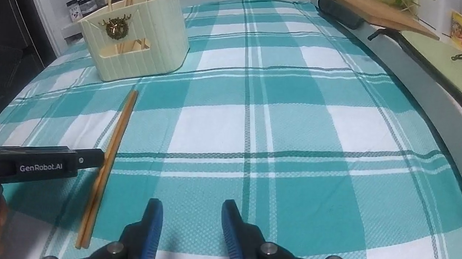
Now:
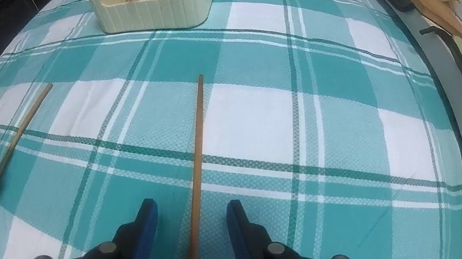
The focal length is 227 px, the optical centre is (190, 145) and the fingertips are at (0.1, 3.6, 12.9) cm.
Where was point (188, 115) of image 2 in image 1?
[162, 129]
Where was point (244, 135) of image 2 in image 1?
[204, 137]
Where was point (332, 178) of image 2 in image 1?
[281, 159]
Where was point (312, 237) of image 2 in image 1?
[267, 204]
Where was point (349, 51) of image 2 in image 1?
[300, 70]
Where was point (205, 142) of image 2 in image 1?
[173, 145]
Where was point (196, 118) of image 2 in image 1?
[167, 130]
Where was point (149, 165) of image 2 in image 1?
[130, 164]
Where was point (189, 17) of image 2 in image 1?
[166, 64]
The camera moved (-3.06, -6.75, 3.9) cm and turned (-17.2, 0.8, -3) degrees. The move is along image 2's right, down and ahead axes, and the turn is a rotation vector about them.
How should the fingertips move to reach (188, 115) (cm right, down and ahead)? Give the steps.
In image 1: (162, 129)
Lens distortion: small
Without the rotation = (162, 129) rotated by (17.2, -0.8, 3) degrees = (159, 55)
Parallax in y = 55 - 115 = -60 px
Pixels from centre = 55 - 145 = -90 px
Depth = (focal length * move down - pixels from centre * move ahead) / parallax = (227 * (-6.75) - (-90) * 3.9) / (-60) = (-1532.25 - (-351)) / (-60) = -1181.25 / (-60) = 19.7 cm
Right of the camera = (x - centre x) * depth / focal length = (188 - 190) * 19.7 / 227 = -0.2 cm
Down from the camera = (y - centre y) * depth / focal length = (115 - 145) * 19.7 / 227 = -2.6 cm
From the fingertips = (right, down, depth) - fingertips = (-0.2, -2.6, 19.7) - (0.1, 3.6, 12.9) = (-0.3, -6.2, 6.8) cm
If I closed now, would that point be between the fingertips? no
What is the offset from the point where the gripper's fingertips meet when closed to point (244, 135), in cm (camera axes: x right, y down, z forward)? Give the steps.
In image 1: (204, 137)
Lens distortion: small
Without the rotation = (204, 137) rotated by (17.2, -0.8, 3) degrees = (204, 67)
Parallax in y = 67 - 135 = -68 px
Pixels from centre = 67 - 145 = -78 px
Depth = (focal length * move down - pixels from centre * move ahead) / parallax = (227 * (-6.75) - (-78) * 3.9) / (-68) = (-1532.25 - (-304.2)) / (-68) = -1228.05 / (-68) = 18.1 cm
Right of the camera = (x - centre x) * depth / focal length = (244 - 190) * 18.1 / 227 = 4.3 cm
Down from the camera = (y - centre y) * depth / focal length = (135 - 145) * 18.1 / 227 = -0.8 cm
From the fingertips = (right, down, depth) - fingertips = (4.3, -0.8, 18.1) - (0.1, 3.6, 12.9) = (4.2, -4.4, 5.2) cm
If I closed now, would that point be between the fingertips? no
